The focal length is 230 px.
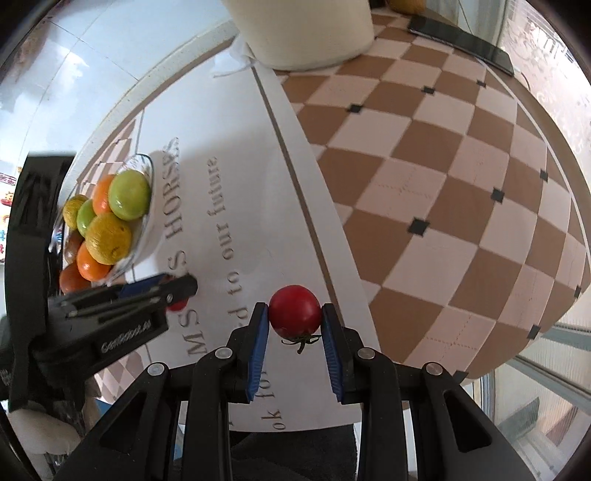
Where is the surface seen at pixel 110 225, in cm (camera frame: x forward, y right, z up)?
(18.8, -20.0, 2.8)

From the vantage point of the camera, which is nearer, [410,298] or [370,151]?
[410,298]

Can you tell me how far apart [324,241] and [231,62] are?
29.2cm

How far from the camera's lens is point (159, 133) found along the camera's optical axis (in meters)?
0.27

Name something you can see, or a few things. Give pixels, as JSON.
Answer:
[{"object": "dark flat slab", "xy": [461, 40]}, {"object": "cream cylindrical container", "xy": [299, 33]}]

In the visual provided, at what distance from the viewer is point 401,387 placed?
62 mm

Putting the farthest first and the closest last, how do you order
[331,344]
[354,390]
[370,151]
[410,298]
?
1. [370,151]
2. [410,298]
3. [331,344]
4. [354,390]

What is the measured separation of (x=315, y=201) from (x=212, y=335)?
0.15 m

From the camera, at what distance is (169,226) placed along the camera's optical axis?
0.23 meters

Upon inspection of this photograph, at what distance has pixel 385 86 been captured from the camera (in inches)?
6.80

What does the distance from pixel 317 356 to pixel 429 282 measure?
0.328 feet

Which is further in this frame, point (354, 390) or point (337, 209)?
point (337, 209)

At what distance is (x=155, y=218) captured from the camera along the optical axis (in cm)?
23.5

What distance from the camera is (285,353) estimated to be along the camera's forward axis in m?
0.17

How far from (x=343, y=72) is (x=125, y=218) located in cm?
28.7

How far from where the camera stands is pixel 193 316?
0.20 metres

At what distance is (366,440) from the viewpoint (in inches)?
1.55

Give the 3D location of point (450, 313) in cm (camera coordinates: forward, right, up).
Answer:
(13.4, 11.5, -4.6)
